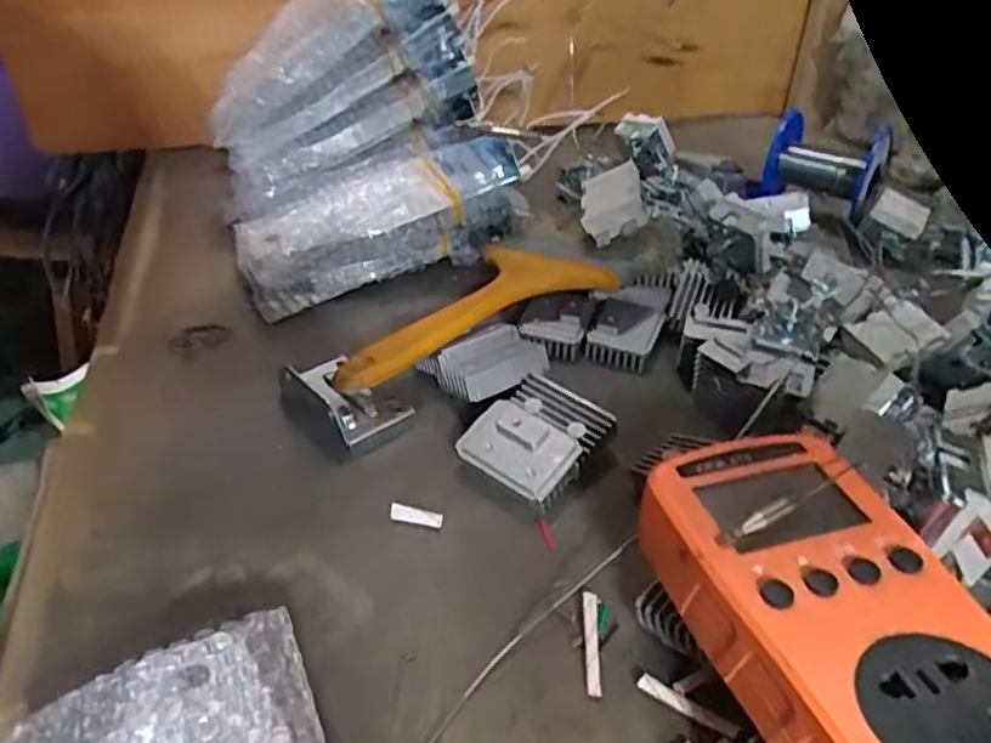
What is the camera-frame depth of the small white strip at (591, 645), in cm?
26.9
